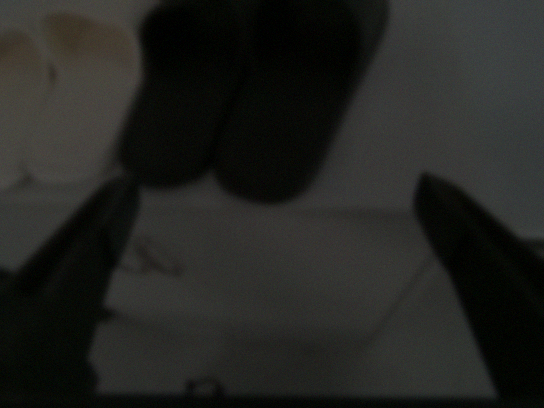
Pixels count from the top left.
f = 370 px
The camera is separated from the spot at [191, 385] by 94 centimeters.
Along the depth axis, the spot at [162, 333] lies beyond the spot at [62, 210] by 65 centimeters.
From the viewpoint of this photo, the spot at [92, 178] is 36 centimeters away.
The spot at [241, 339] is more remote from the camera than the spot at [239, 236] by 57 centimeters.
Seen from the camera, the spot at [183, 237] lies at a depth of 41 centimeters.
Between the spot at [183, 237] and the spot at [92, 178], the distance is 11 centimeters.
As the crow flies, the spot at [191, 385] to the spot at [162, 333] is 16 centimeters.
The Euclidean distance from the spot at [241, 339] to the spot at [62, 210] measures 70 centimeters.
